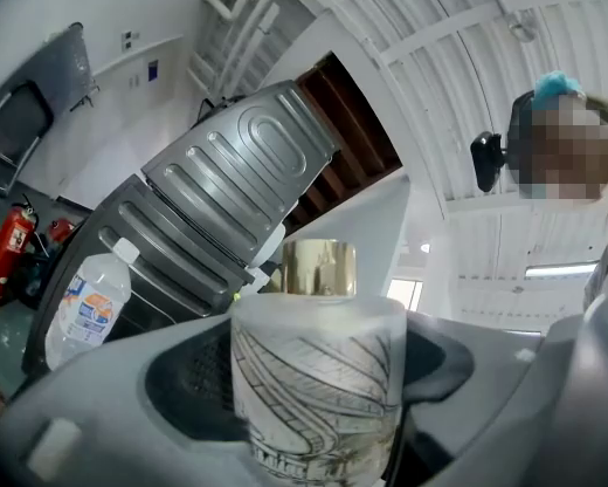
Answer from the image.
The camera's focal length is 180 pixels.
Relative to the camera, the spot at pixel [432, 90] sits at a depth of 93.1 cm.
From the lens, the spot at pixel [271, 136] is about 65.7 cm away.
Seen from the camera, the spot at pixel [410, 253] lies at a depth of 248.1 cm.
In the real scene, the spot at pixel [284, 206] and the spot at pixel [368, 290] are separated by 85.2 cm, point to point.
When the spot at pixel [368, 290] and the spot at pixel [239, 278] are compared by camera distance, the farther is the spot at pixel [368, 290].
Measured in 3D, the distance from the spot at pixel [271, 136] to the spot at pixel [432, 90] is 145.5 cm.
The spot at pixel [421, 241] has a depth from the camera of 215.3 cm.
